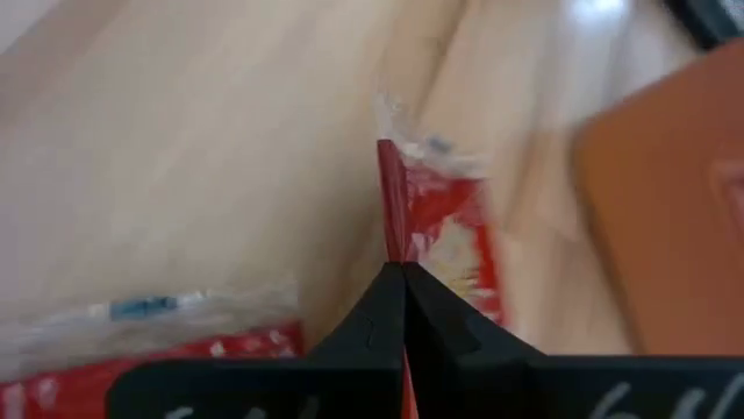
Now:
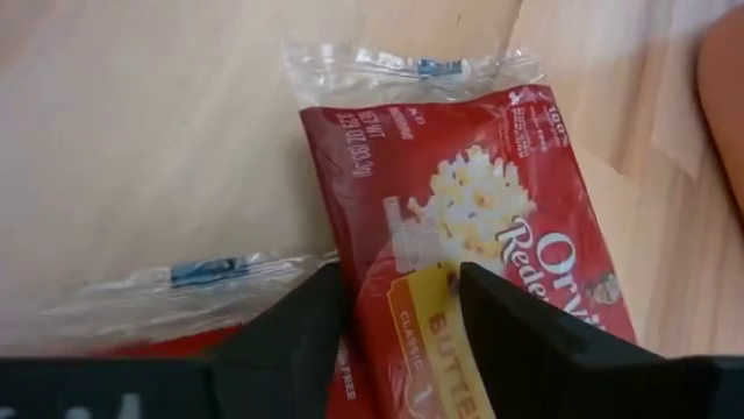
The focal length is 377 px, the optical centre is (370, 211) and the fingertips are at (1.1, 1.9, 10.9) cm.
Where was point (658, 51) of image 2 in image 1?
[543, 143]
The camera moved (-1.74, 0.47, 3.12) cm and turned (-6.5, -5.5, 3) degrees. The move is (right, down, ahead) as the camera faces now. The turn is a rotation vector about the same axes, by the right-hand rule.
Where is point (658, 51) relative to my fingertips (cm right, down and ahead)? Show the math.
Match in image 1: (543, 143)
Lens distortion: small
With the camera's turn undone = (543, 143) rotated by (6.5, 5.5, -3) degrees = (590, 82)
Disparity in x = 590 − 658 = -68 px
Pixels from centre = 590 − 370 = 220 px
Depth = (focal length × move right − pixels from centre × move ahead) ÷ disparity = (377 × (-1.74) − 220 × 3.12) ÷ (-68) = (-655.98 − 686.4) ÷ (-68) = -1342.38 ÷ (-68) = 19.7 cm
Right of the camera ≈ 15.3 cm
Down from the camera ≈ -8.5 cm
From the fingertips = (right, down, depth) − fingertips = (15.3, -8.5, 19.7) − (1.1, 1.9, 10.9) = (14.2, -10.4, 8.8) cm
Between the fingers? no
